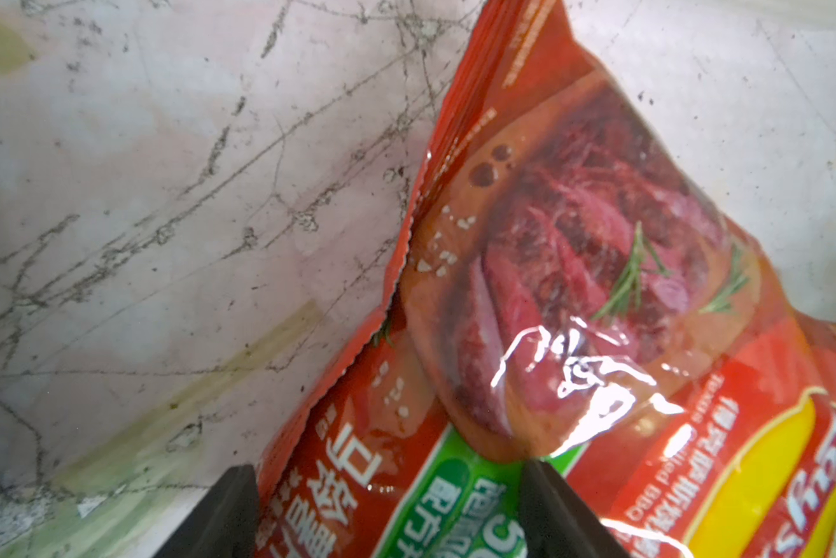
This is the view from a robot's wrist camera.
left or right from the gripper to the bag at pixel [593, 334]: right
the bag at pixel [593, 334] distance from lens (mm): 95
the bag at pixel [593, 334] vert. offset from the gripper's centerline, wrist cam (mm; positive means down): -29
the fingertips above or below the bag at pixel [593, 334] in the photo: below
